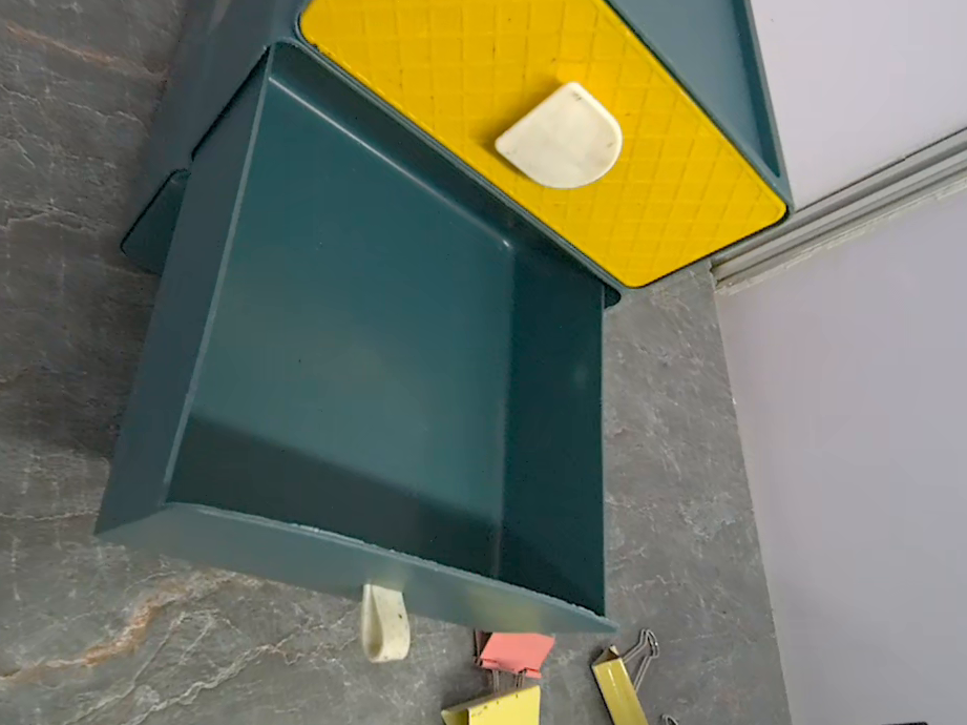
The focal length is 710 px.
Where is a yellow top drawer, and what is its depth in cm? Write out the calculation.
Position in the image: (452, 15)
Edge pixels: (465, 161), (619, 17)
Size in pixels = √((619 − 465)² + (161 − 17)²) = 211 px
True size ≈ 6.6 cm
Distance from the camera = focal length × true size / size in pixels = 710 × 6.6 / 211 = 22.2 cm
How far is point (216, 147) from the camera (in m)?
0.25
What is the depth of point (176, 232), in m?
0.25
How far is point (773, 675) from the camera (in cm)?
63.8
